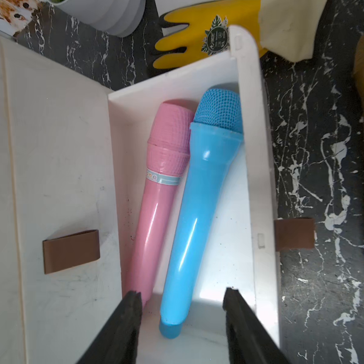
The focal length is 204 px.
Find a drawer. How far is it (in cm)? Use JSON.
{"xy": [253, 189], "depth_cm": 13.6}
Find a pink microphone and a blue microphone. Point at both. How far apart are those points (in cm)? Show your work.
Pink microphone: pixel (161, 189), depth ≈ 20.6 cm
Blue microphone: pixel (203, 202), depth ≈ 18.7 cm
Offset in the image plane ≈ 4.1 cm
Depth offset = 20.6 − 18.7 = 1.9 cm
Distance = √(offset in the image plane² + depth offset²) = √(4.1² + 1.9²) = 4.5 cm
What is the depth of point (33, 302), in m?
0.127
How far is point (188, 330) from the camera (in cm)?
21.9
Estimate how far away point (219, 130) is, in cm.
16.5
